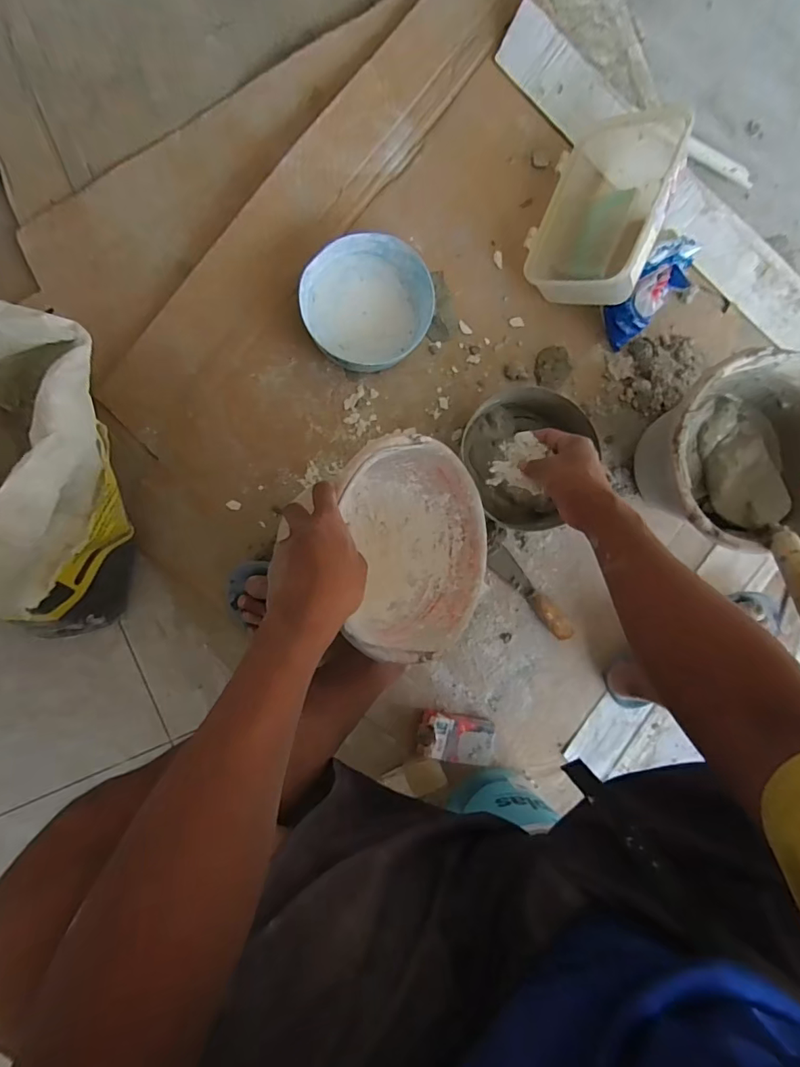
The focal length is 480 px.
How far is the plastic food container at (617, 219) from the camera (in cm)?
65.0
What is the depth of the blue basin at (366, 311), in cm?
64.4
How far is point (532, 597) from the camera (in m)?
0.680
